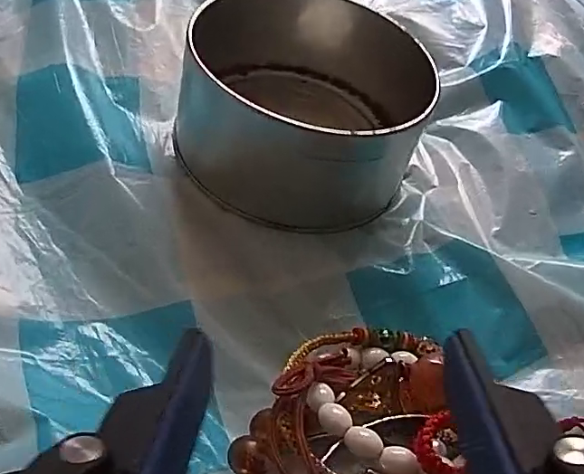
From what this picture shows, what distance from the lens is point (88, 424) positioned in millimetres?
135

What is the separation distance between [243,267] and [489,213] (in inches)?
4.24

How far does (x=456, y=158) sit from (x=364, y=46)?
6.6 cm

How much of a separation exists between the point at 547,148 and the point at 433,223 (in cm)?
8.3

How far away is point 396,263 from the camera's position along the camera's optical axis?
0.652 ft

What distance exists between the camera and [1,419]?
125 millimetres

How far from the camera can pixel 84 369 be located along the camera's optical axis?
151 millimetres

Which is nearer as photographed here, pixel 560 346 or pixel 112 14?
pixel 560 346

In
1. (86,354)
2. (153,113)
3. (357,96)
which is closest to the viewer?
(86,354)

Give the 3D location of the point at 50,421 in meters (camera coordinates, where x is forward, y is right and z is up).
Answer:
(0.128, -0.062, -0.048)

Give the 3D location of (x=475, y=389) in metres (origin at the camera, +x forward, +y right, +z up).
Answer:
(0.096, 0.033, -0.028)

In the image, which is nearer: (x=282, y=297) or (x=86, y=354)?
(x=86, y=354)

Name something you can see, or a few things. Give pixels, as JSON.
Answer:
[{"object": "open round metal tin", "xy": [310, 118]}]

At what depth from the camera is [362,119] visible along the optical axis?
240mm

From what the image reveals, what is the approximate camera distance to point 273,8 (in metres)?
0.229

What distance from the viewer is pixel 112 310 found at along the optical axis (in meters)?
0.168

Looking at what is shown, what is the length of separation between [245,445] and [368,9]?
0.185 meters

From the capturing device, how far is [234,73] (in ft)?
0.767
